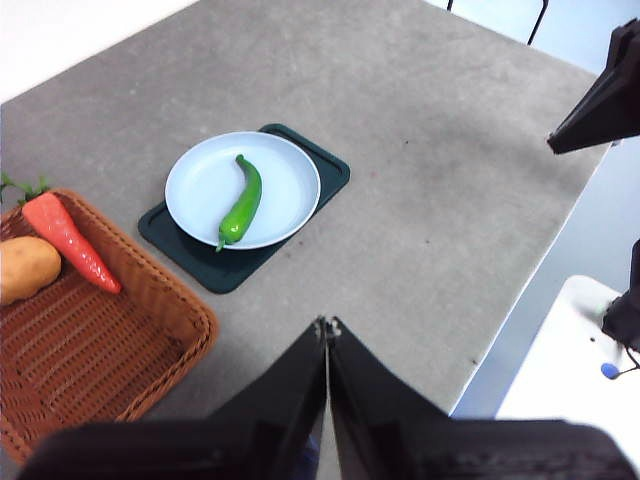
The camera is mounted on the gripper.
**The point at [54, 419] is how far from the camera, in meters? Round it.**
Its depth is about 0.43 meters.

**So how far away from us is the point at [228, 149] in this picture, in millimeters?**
The point at [228, 149] sits about 669 millimeters away.

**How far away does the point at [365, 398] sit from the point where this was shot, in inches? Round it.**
The depth is 3 inches.

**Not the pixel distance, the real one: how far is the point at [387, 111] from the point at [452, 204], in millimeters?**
Estimated: 210 millimeters.

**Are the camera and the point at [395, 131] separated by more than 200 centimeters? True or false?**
False.

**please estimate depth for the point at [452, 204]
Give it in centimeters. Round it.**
Somewhere near 64 centimeters.

